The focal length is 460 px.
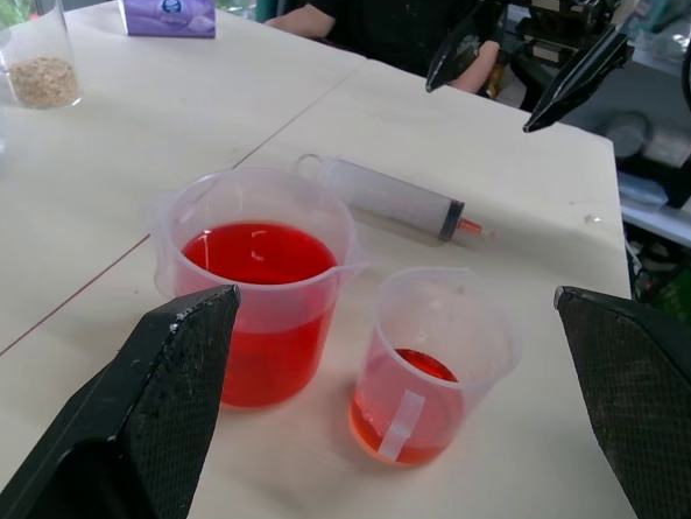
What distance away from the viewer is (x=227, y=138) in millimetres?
472

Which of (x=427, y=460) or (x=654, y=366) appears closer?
(x=654, y=366)

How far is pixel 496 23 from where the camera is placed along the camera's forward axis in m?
0.311

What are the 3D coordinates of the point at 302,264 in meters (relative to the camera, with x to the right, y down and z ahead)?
(-0.024, 0.003, 0.262)

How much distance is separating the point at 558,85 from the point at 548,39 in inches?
1.67

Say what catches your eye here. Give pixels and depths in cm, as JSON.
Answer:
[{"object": "syringe", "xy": [392, 200], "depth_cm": 40.5}]

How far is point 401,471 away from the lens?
237 mm

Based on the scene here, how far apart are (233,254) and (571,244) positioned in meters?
0.327

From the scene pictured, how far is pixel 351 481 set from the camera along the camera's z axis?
22.8cm

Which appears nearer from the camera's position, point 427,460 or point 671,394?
point 671,394

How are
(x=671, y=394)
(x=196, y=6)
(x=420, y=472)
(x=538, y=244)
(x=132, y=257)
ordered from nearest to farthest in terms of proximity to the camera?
(x=671, y=394) < (x=420, y=472) < (x=132, y=257) < (x=538, y=244) < (x=196, y=6)

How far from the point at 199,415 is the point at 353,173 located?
36.1 cm

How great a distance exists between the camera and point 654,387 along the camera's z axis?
67mm

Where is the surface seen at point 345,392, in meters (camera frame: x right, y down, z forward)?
(0.000, 0.079, 0.270)

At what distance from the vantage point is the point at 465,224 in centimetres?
40.7

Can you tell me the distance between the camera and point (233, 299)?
10.2cm

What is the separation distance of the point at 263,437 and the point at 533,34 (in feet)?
0.942

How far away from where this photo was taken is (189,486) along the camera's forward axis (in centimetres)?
7.4
